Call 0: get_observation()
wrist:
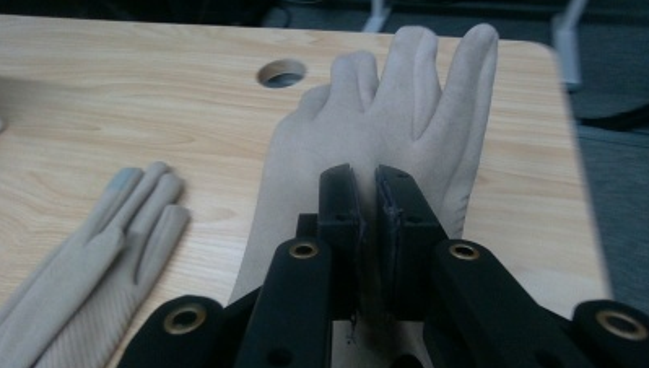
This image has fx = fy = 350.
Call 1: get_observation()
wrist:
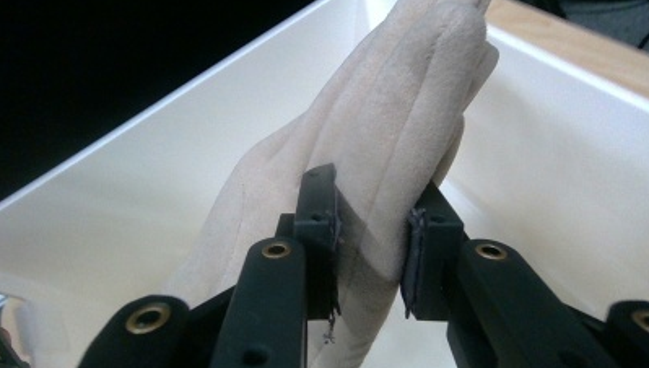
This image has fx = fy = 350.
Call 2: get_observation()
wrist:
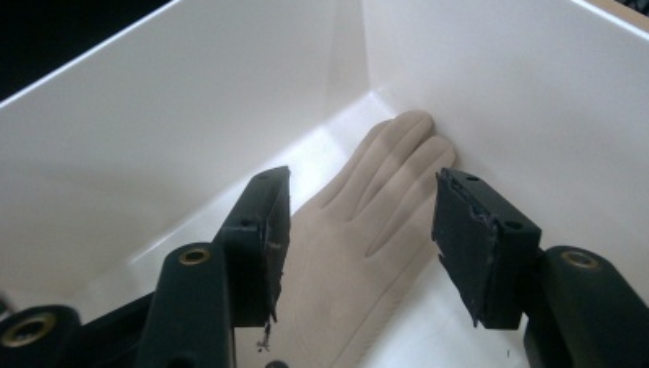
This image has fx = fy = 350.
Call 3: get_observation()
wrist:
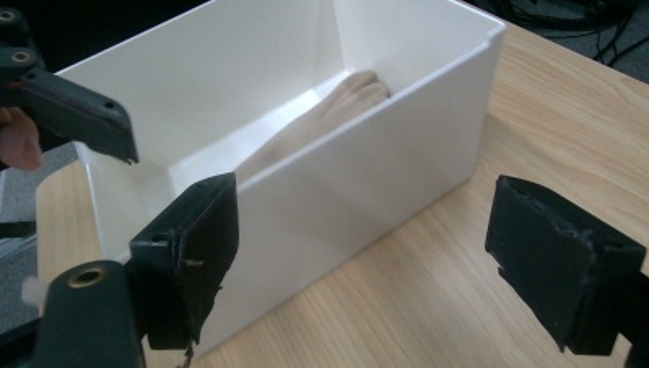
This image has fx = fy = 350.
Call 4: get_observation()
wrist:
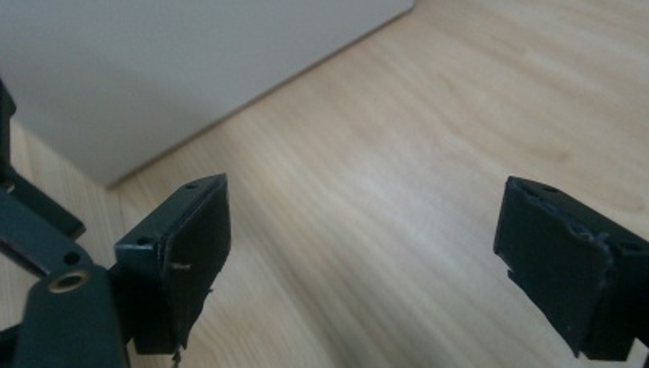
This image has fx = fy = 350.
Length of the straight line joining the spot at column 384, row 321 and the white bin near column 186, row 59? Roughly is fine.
0.18 metres
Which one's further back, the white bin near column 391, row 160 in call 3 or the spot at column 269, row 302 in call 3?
The spot at column 269, row 302 in call 3
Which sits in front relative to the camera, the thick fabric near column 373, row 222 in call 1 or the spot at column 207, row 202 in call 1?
The thick fabric near column 373, row 222 in call 1
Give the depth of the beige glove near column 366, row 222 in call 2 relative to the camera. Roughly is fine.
0.20 metres
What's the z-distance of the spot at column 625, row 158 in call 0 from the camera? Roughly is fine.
0.97 metres
